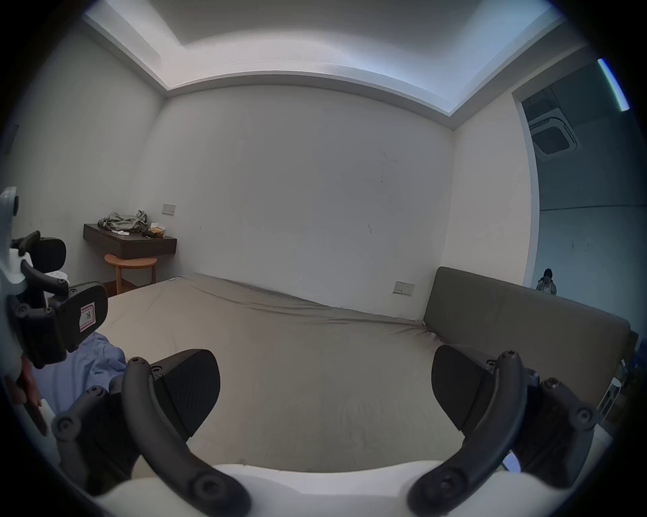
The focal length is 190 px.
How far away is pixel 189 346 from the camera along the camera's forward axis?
1.842 ft

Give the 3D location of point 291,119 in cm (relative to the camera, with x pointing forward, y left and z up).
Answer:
(132.3, 26.4, 117.4)

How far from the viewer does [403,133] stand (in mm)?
1330

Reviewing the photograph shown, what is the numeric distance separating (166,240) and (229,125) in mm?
1151

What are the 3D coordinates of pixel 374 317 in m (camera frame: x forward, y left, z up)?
(1.364, -0.383, -0.436)

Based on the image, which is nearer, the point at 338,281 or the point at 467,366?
the point at 467,366

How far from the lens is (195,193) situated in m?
1.374

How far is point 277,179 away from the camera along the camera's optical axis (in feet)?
4.499

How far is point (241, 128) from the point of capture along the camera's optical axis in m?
1.324

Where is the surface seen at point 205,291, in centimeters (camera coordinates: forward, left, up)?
(109.9, 77.3, -21.6)

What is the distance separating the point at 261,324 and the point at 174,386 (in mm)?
954

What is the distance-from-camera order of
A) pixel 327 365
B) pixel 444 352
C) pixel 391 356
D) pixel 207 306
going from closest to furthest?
pixel 444 352, pixel 327 365, pixel 391 356, pixel 207 306

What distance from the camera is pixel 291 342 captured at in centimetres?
82.6

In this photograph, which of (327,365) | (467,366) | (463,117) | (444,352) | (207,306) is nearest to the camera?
(467,366)

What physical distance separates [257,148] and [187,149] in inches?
30.16

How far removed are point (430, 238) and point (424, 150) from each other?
0.772m

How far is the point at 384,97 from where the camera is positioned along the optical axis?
48.46 inches

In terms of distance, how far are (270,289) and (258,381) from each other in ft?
3.140

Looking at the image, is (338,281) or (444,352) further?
(338,281)

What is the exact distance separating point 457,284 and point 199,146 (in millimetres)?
2401

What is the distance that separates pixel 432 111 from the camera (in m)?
1.200

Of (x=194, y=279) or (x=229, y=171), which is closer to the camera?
(x=194, y=279)

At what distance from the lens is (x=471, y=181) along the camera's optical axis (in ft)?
3.647
